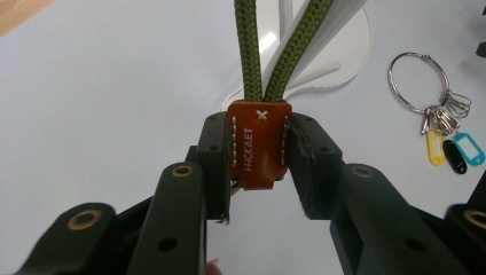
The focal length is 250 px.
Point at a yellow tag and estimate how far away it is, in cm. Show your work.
Location: (434, 136)
Edges: (434, 130), (436, 165)
Apparent size = √((436 - 434)² + (165 - 130)²) = 35 px
Actual size ≈ 4.4 cm
Distance from the camera = focal length × actual size / apparent size = 250 × 4.4 / 35 = 31.4 cm
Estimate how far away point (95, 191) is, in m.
0.233
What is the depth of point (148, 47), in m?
0.267
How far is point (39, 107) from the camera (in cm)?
23.7
